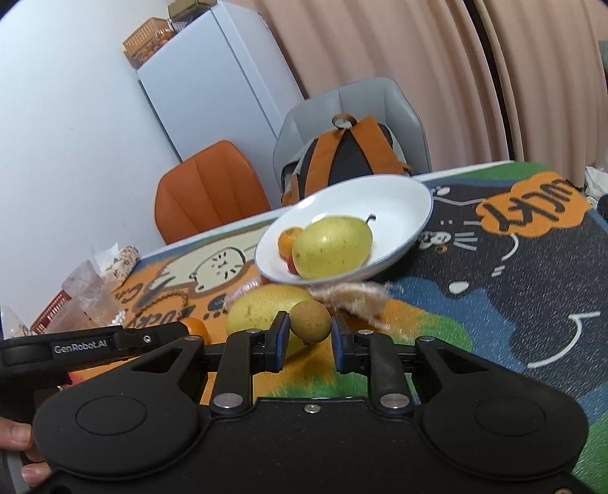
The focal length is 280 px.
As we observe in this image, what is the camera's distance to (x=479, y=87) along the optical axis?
104.5 centimetres

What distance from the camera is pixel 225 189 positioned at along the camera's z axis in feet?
3.55

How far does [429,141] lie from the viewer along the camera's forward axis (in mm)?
1305

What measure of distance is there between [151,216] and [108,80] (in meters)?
0.68

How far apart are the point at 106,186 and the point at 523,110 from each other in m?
1.92

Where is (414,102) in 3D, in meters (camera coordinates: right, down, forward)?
(0.506, -0.737, 1.213)

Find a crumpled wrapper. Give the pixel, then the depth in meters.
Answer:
(361, 299), 0.187 meters

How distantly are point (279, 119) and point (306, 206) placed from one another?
2.516ft

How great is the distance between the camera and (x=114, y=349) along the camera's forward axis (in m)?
0.13

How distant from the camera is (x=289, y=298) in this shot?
0.21 m

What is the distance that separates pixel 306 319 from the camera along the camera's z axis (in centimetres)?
12.7

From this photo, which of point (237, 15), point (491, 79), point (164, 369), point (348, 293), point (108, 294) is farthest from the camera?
point (491, 79)

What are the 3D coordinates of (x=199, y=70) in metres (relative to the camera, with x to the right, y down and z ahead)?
(-0.458, -0.728, 0.917)

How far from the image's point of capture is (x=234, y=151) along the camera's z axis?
3.380 feet

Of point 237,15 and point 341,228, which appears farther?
point 237,15

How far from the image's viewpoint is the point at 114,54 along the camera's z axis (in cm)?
83.4

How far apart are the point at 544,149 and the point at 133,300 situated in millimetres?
1857

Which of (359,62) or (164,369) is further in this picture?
(359,62)
